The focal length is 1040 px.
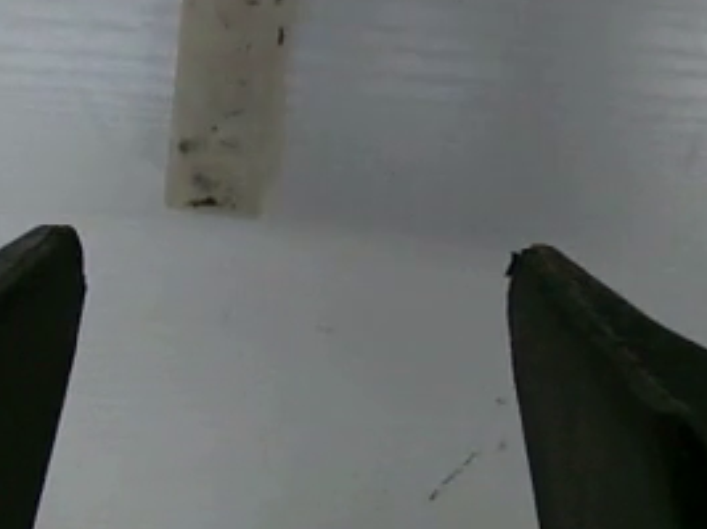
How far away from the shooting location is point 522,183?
0.735ft

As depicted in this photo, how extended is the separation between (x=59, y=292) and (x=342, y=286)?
0.346 ft

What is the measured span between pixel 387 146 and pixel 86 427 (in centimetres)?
11.0

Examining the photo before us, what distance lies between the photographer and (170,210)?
0.747ft

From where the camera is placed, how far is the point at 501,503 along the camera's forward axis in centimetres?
28.5

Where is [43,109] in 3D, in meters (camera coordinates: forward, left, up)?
(0.212, 0.064, 0.032)

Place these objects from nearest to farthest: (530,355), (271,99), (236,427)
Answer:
(530,355)
(271,99)
(236,427)

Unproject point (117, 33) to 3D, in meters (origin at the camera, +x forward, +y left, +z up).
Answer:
(0.202, 0.047, 0.046)

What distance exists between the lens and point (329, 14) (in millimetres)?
200

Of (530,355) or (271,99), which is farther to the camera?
(271,99)

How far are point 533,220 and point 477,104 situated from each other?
3.2cm

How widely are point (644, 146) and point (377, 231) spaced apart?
6.0 cm

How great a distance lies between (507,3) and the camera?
199 mm

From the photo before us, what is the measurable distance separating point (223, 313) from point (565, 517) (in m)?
0.140

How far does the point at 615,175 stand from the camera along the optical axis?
223mm

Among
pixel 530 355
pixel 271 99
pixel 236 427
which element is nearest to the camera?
pixel 530 355

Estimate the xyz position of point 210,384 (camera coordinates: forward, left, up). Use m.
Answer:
(0.258, 0.035, -0.029)

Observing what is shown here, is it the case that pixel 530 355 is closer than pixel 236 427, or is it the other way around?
pixel 530 355

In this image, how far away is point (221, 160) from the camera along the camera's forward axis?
0.207 meters

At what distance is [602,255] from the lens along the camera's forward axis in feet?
0.773

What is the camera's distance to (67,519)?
0.943 ft

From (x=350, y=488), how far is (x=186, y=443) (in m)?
0.045
